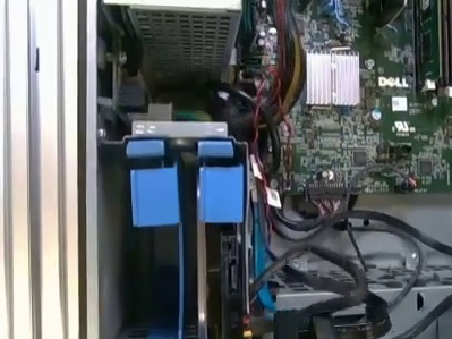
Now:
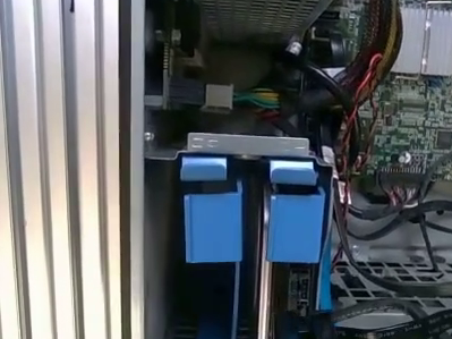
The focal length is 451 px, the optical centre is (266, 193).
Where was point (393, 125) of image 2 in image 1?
[315, 148]
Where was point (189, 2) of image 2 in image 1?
[133, 36]
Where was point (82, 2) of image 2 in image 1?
[45, 63]
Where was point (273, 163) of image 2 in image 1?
[200, 142]
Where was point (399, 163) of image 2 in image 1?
[324, 180]
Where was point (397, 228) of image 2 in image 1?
[328, 237]
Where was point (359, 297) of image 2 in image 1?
[295, 288]
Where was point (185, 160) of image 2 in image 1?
[130, 142]
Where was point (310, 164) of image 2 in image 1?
[230, 143]
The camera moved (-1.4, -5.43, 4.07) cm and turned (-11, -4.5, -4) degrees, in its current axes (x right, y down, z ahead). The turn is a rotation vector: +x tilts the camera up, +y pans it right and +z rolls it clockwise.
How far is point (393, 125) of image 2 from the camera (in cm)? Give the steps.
Match in image 1: (315, 148)
Lens distortion: small
With the camera's turn undone = (315, 148) rotated by (11, 4.5, 4) degrees = (360, 62)
Disparity in y = 62 - 125 = -63 px
Pixels from centre = 62 - 193 = -131 px
Depth = (focal length * move down - pixels from centre * move ahead) / disparity = (451 * (-5.43) - (-131) * 4.07) / (-63) = (-2448.93 - (-533.17)) / (-63) = -1915.76 / (-63) = 30.4 cm
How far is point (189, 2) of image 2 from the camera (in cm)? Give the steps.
Match in image 1: (133, 36)
Lens distortion: small
With the camera's turn undone = (133, 36) rotated by (11, 4.5, 4) degrees = (175, -74)
Disparity in y = -74 - 2 = -76 px
Pixels from centre = -74 - 193 = -267 px
Depth = (focal length * move down - pixels from centre * move ahead) / disparity = (451 * (-5.43) - (-267) * 4.07) / (-76) = (-2448.93 - (-1086.69)) / (-76) = -1362.24 / (-76) = 17.9 cm
